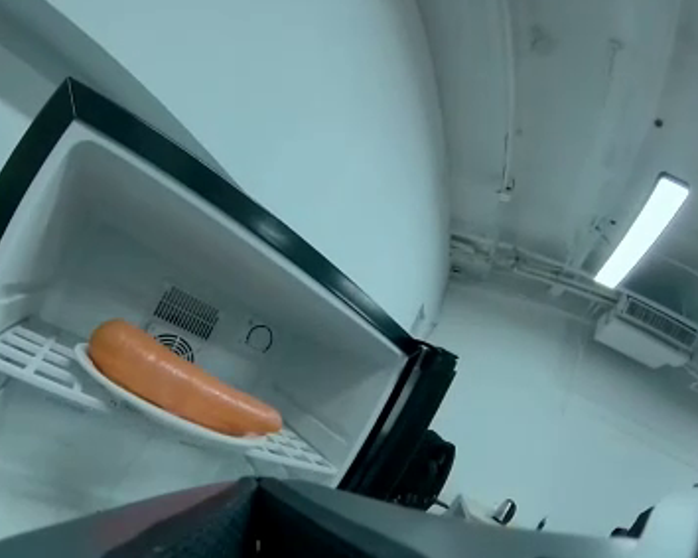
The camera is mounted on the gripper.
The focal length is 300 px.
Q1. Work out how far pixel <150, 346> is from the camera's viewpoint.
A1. 188 mm.

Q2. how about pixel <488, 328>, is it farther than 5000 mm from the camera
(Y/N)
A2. N.

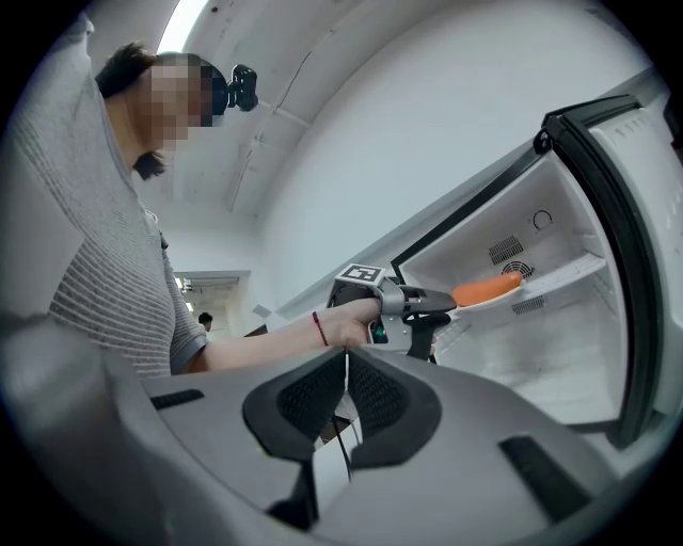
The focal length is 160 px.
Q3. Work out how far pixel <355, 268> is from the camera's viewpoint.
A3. 255 mm.

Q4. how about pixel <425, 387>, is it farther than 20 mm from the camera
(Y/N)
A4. Y.

